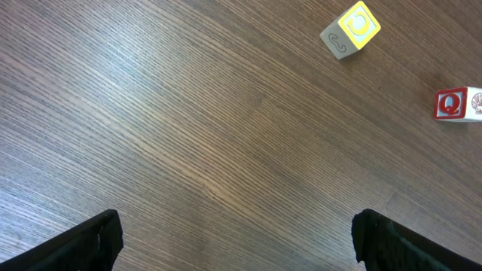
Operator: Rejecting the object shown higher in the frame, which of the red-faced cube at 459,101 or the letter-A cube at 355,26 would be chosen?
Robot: the red-faced cube
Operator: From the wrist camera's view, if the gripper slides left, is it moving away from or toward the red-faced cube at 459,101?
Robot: away from
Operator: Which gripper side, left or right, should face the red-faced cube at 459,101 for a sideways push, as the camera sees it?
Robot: right
